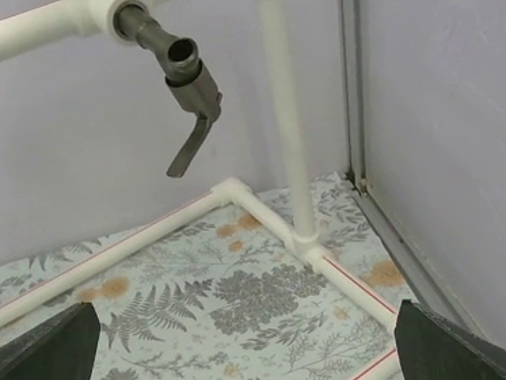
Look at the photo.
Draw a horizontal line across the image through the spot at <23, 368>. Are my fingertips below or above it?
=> above
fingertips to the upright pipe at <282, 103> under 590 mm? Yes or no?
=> yes
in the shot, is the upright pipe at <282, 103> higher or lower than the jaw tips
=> higher
